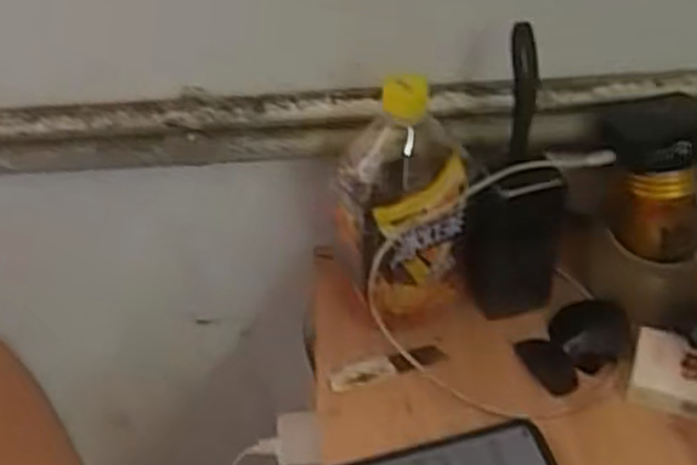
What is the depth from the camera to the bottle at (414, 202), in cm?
62.0
